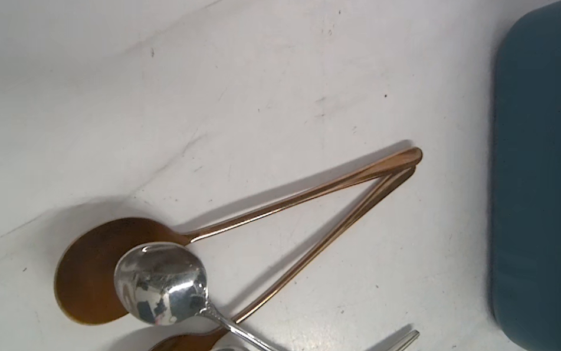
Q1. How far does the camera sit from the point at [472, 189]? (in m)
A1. 0.292 meters.

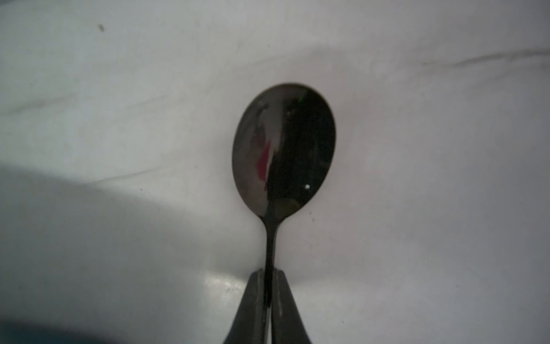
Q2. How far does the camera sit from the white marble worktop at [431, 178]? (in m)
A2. 0.089 meters.

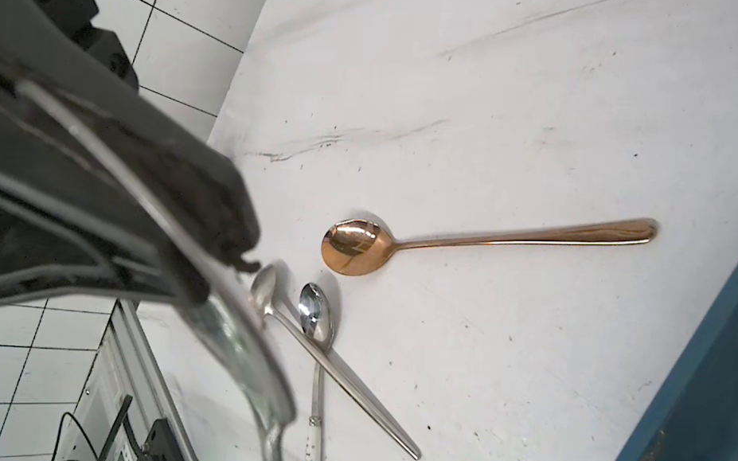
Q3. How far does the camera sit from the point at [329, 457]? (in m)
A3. 0.385 meters.

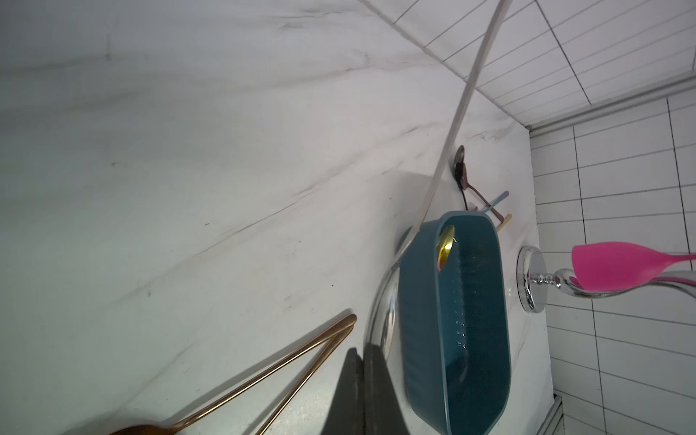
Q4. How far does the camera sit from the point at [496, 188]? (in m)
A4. 0.538 meters.

